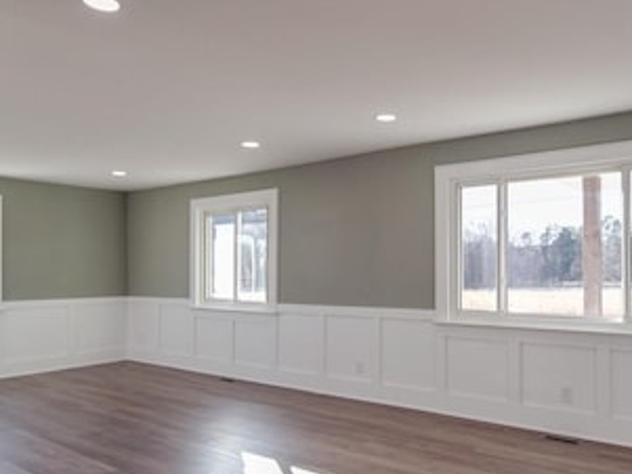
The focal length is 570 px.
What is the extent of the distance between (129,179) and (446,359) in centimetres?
472

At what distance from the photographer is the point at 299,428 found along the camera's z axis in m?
4.61

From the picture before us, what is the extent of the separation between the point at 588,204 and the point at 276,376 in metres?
3.82

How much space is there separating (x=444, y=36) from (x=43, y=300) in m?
6.69

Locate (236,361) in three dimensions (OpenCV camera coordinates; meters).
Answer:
(-0.93, 1.53, 6.96)

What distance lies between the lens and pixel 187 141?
212 inches

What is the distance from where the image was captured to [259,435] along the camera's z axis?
449 centimetres

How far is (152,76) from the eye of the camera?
364 cm

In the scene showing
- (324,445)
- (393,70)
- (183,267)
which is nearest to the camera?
(393,70)

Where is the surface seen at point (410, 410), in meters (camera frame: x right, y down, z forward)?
(0.89, 1.61, 5.14)

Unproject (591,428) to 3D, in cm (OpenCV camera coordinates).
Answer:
(210, 146, 408)

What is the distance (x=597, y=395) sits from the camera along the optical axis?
13.4ft

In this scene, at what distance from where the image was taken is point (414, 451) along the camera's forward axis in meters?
3.93

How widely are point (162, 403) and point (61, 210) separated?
3.62m

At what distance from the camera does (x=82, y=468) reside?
382cm

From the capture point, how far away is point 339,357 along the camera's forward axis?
5.87 meters

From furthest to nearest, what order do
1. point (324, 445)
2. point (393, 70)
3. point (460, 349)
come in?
point (460, 349) → point (324, 445) → point (393, 70)

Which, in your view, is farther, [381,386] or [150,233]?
[150,233]

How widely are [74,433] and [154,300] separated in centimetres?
361

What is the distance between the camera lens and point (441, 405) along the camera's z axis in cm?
498

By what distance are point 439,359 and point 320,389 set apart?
1.52 metres

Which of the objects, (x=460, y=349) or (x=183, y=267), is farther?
(x=183, y=267)

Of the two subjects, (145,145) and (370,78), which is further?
(145,145)
